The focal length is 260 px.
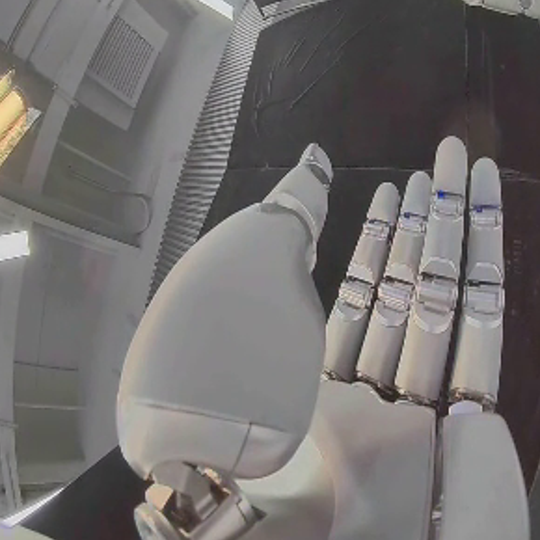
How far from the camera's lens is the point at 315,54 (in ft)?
3.095

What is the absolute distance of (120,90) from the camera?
1620mm

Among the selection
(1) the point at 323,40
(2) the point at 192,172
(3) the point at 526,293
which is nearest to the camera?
(3) the point at 526,293

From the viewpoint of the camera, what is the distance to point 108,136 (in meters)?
1.655

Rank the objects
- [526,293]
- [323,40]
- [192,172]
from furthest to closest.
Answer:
[192,172], [323,40], [526,293]

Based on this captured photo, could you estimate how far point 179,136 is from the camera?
5.793 ft

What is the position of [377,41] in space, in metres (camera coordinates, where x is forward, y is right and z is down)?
(0.744, 0.395, -0.694)

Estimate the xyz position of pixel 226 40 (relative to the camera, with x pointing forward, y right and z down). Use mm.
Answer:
(1665, -390, -1437)

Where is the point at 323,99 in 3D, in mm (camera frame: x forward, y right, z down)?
(882, 200, -533)

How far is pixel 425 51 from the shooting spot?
0.613 m

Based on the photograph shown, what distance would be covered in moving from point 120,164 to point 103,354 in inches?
46.24

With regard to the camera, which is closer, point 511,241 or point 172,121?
point 511,241

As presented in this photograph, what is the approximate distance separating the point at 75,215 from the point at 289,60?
5.681ft

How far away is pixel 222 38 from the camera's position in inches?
66.12

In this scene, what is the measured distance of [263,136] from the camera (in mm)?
1085

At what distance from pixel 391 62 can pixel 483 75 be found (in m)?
0.325

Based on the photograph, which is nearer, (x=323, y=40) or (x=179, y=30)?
(x=323, y=40)

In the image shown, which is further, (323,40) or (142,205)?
(142,205)

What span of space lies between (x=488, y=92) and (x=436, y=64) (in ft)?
0.640

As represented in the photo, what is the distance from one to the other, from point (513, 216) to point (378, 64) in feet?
2.050

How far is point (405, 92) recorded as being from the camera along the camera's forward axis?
2.159ft

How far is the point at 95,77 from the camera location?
146.9cm

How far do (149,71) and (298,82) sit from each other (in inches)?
58.42
